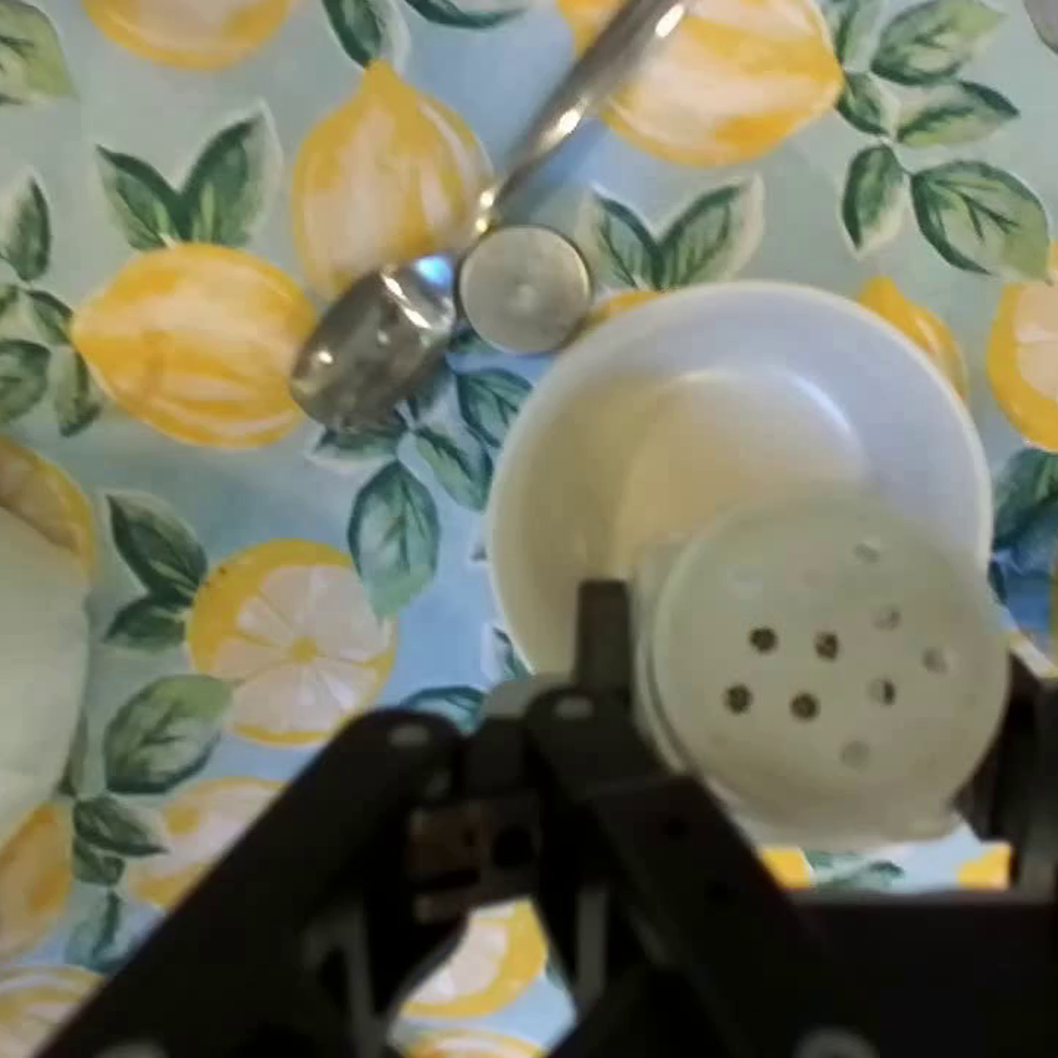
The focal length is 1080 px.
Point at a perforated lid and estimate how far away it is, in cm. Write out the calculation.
Location: (826, 644)
Edge pixels: (645, 639), (1003, 699)
Span in the image = sqrt((1003 - 645)^2 + (699 - 639)^2) = 363 px
Physical span: about 3.9 cm
Distance from the camera = focal length * physical span / span in the image = 1080 * 3.9 / 363 = 11.6 cm
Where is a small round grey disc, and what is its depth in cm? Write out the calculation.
Location: (525, 291)
Edge pixels: (459, 289), (589, 289)
Span in the image = 589 - 459 = 130 px
Physical span: about 4.3 cm
Distance from the camera = focal length * physical span / span in the image = 1080 * 4.3 / 130 = 35.7 cm
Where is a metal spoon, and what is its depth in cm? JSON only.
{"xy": [369, 357], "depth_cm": 34.8}
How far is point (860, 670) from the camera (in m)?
0.114
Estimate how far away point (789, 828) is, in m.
0.113
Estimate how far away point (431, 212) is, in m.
0.356
